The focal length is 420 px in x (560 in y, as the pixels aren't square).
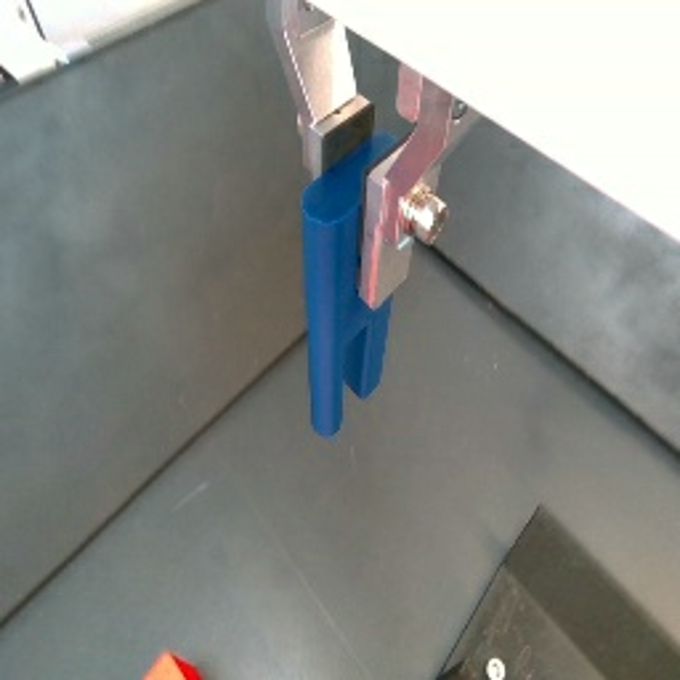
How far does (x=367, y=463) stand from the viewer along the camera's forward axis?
0.321 metres

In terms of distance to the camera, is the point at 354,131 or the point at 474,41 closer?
the point at 474,41

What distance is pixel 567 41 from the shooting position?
0.197 feet

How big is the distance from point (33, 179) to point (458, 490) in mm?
333

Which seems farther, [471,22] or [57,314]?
[57,314]

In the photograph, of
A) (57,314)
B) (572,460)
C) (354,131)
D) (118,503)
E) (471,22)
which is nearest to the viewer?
(471,22)

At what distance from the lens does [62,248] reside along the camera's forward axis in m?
0.275

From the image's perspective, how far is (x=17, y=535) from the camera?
26.9cm

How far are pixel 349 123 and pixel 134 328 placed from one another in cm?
22.7

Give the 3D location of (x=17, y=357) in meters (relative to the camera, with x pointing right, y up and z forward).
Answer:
(-0.202, -0.007, 0.265)

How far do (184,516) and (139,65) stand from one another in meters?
0.247

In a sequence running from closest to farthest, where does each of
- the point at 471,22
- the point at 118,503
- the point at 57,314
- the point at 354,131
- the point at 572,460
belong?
the point at 471,22
the point at 354,131
the point at 57,314
the point at 118,503
the point at 572,460

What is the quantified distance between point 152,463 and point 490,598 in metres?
0.247

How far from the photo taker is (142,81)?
0.969 feet

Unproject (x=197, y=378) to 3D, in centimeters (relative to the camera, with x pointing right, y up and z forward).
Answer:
(-10.4, -2.1, 32.4)

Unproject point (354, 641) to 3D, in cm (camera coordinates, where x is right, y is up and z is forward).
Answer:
(1.5, -14.4, 26.6)

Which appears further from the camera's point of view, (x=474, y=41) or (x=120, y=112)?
(x=120, y=112)

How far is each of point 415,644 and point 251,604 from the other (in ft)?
0.359

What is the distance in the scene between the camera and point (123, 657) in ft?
0.866

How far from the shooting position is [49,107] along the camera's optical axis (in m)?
0.268

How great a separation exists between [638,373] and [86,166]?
425 mm

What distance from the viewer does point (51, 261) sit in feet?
0.892

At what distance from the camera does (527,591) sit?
0.271 meters
